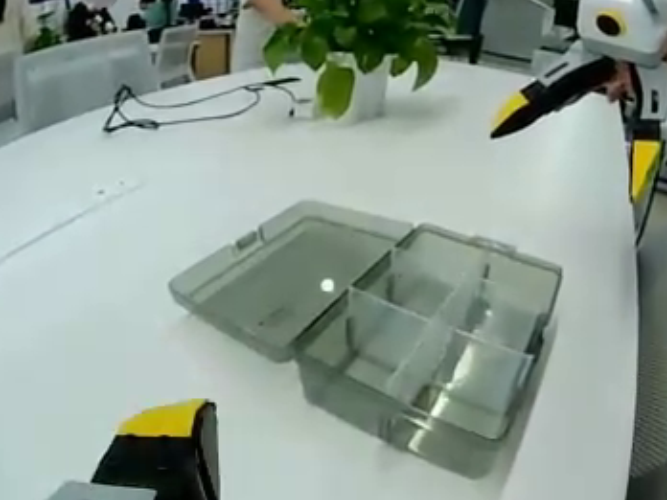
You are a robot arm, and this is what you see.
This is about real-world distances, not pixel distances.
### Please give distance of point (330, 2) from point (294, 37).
3.5 inches.

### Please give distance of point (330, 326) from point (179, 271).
6.7 inches.

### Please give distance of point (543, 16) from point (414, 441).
226.1 inches.

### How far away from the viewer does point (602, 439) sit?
7.1 inches.

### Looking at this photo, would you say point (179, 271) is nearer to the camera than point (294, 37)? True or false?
True.

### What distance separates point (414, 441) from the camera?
7.8 inches.

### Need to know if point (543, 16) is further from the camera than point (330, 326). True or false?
True.

